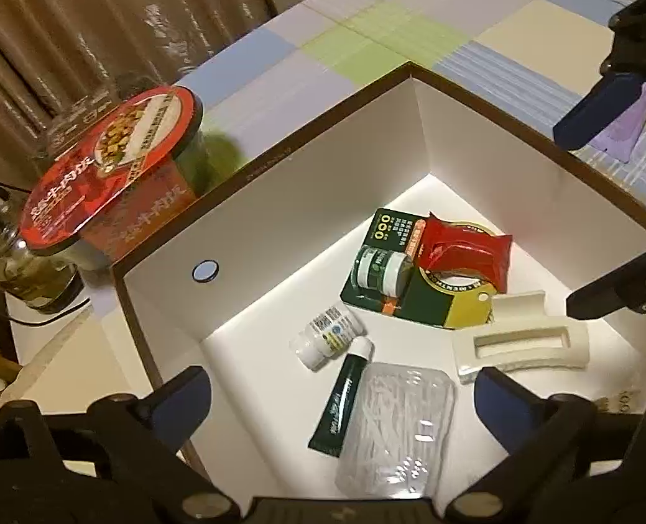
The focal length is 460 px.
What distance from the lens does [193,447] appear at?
0.655ft

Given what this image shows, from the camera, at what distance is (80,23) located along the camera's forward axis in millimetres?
1127

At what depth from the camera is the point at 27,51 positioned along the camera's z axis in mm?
1056

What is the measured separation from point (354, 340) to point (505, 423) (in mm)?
196

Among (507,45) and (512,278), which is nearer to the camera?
(512,278)

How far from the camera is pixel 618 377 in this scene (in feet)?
0.813

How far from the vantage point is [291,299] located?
13.96 inches

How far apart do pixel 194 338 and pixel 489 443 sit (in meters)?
0.228

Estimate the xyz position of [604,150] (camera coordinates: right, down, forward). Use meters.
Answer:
(0.242, -0.097, 0.340)

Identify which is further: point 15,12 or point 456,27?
point 15,12

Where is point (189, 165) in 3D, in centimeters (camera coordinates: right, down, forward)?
(-11.9, -8.6, 39.5)

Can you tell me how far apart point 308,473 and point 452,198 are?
0.235 m

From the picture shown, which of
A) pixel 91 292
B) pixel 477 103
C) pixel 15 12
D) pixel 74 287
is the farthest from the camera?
pixel 15 12

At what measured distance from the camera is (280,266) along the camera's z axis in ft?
1.155

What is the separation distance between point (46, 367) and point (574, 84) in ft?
3.040

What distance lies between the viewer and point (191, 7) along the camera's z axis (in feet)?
4.276

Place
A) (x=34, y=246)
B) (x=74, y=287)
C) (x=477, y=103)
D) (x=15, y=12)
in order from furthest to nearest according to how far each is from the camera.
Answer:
(x=15, y=12) > (x=74, y=287) > (x=34, y=246) > (x=477, y=103)

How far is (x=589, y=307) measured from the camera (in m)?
0.153

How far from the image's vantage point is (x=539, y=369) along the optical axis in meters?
0.269

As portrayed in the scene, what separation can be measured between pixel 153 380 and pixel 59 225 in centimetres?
21.2

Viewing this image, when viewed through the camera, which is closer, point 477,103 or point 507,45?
point 477,103

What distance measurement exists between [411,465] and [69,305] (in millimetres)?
886

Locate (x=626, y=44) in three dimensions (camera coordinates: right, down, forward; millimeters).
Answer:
(133, -97, 156)
